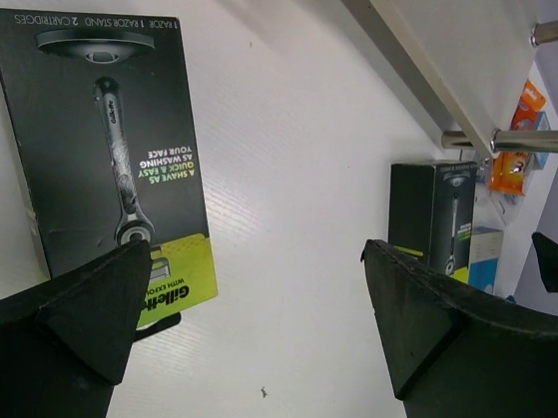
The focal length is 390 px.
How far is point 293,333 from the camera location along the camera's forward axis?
39.7cm

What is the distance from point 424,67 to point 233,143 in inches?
7.95

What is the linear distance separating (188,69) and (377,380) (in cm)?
43.6

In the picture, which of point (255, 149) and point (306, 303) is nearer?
point (255, 149)

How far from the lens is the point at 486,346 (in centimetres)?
6.8

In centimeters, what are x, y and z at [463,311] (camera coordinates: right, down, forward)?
(3.7, 2.1, 7.9)

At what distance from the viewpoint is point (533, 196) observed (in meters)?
0.739

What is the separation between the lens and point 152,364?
30.5cm

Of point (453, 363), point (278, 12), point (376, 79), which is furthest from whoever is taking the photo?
point (376, 79)

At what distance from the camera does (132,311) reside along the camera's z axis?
5.17 inches

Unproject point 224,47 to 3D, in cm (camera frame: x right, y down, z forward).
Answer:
(-4.3, -12.7, 30.3)

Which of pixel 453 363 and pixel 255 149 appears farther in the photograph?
pixel 255 149

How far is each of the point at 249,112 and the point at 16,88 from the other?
178 mm

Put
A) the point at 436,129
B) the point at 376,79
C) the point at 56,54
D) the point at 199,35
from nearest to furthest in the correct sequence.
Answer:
the point at 56,54, the point at 199,35, the point at 376,79, the point at 436,129

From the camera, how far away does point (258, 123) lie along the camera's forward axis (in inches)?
13.11

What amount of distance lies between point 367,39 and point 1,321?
408mm

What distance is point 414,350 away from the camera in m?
0.102

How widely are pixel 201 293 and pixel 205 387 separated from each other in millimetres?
127

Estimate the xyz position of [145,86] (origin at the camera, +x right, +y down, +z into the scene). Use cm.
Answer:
(-7.5, -6.9, 21.7)

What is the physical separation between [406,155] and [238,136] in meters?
0.239

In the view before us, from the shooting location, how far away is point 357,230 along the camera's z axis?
0.435 meters

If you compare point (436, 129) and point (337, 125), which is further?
point (436, 129)

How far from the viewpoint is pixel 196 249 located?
25.3 cm
